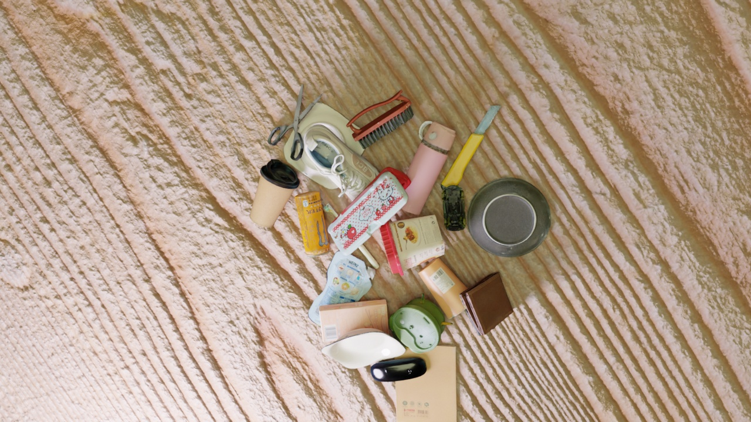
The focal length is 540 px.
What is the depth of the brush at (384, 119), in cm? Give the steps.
Edge pixels: (352, 137), (409, 100)
Real size across the view ~ 14.5 cm
Size in pixels = sqrt((409 - 352)**2 + (137 - 100)**2) = 68 px
Depth = focal length * real size / size in pixels = 540 * 14.5 / 68 = 115.1 cm
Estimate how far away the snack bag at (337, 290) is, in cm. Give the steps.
Edge pixels: (350, 254), (318, 325)
Real size across the view ~ 18.3 cm
Size in pixels = sqrt((350 - 318)**2 + (325 - 254)**2) = 78 px
Depth = focal length * real size / size in pixels = 540 * 18.3 / 78 = 126.7 cm
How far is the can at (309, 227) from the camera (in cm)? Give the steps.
Edge pixels: (307, 192), (318, 255)
Real size across the view ~ 14.8 cm
Size in pixels = sqrt((318 - 307)**2 + (255 - 192)**2) = 64 px
Depth = focal length * real size / size in pixels = 540 * 14.8 / 64 = 124.9 cm
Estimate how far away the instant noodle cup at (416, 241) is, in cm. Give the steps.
Edge pixels: (385, 252), (441, 234)
Real size across the view ~ 12.8 cm
Size in pixels = sqrt((441 - 385)**2 + (252 - 234)**2) = 59 px
Depth = focal length * real size / size in pixels = 540 * 12.8 / 59 = 117.2 cm
